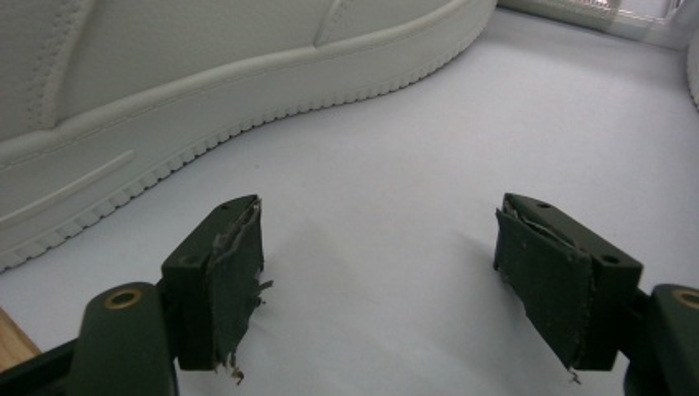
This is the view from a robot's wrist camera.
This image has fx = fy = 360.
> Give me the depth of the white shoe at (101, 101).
approx. 9.7 centimetres
